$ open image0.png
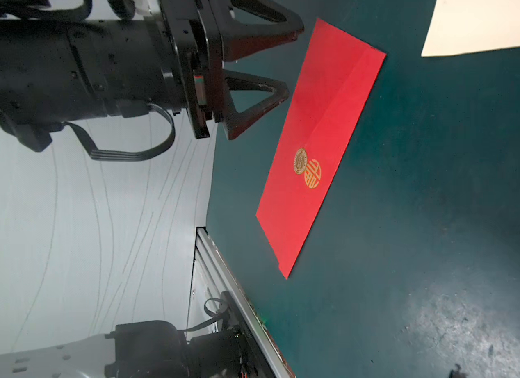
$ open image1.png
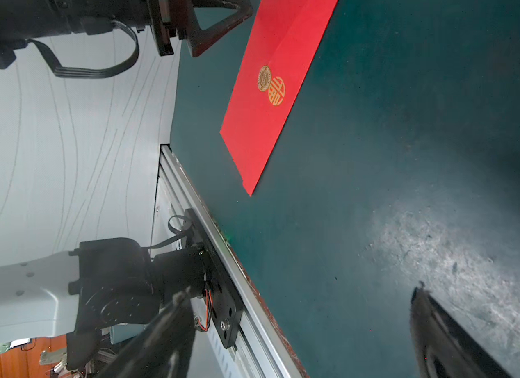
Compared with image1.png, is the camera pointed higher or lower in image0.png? Higher.
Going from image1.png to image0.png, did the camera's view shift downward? No.
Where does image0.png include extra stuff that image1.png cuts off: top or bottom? Top.
